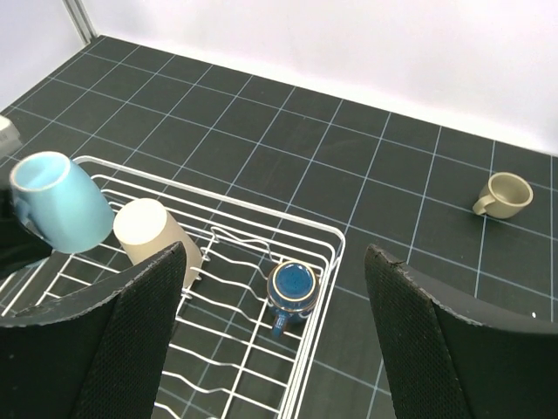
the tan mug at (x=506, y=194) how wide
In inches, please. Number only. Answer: 2.5
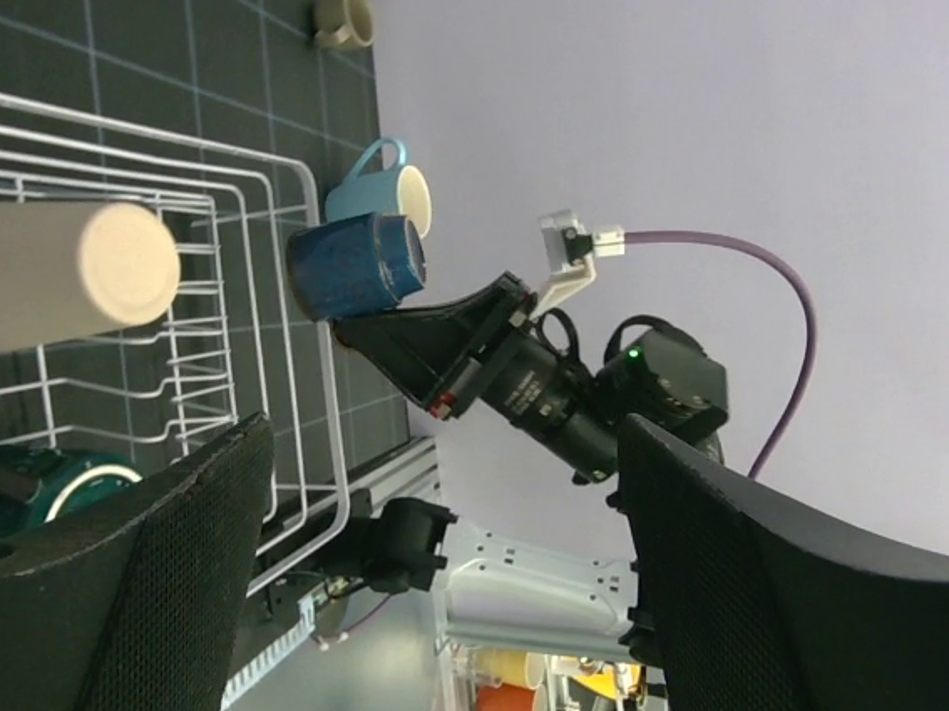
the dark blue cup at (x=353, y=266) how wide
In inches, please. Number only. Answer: 2.4
